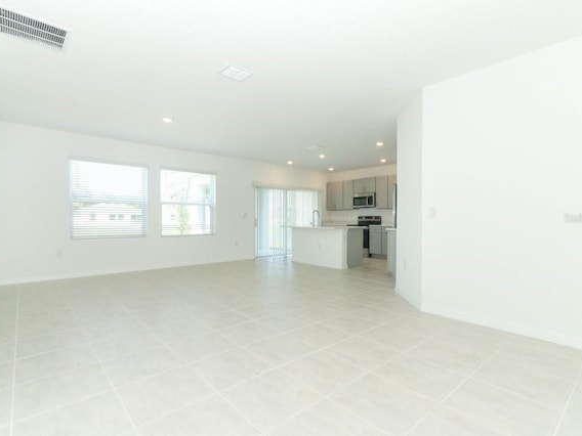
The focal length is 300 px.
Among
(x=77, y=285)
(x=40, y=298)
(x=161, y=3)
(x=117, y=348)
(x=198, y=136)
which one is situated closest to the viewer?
(x=161, y=3)

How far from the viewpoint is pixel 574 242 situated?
2.60 meters

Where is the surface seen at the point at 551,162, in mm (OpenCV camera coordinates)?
(2316, -497, 2695)

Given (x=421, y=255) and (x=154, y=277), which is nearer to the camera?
(x=421, y=255)

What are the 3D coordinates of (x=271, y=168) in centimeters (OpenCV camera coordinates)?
(-57, -140, 841)

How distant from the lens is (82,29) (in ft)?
7.83

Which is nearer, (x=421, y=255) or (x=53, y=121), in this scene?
(x=421, y=255)

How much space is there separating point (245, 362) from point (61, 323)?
2.18 m

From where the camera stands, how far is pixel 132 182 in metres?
6.05

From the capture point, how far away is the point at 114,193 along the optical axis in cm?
582

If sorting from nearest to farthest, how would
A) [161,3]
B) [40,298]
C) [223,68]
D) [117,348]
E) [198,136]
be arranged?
[161,3]
[117,348]
[223,68]
[40,298]
[198,136]

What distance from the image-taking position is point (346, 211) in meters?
9.76

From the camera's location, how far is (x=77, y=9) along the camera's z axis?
2168 millimetres

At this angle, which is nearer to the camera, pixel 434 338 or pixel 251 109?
pixel 434 338

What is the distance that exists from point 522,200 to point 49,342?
14.8ft

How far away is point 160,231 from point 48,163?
2.27 m

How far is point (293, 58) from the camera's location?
9.34ft

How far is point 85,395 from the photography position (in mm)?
1823

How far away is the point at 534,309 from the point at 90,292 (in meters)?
5.42

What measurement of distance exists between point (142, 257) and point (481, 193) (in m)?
5.99

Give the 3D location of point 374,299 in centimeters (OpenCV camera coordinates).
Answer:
(113, 110, 406)

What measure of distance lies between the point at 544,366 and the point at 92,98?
536cm

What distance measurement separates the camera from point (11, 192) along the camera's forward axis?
4.78 meters
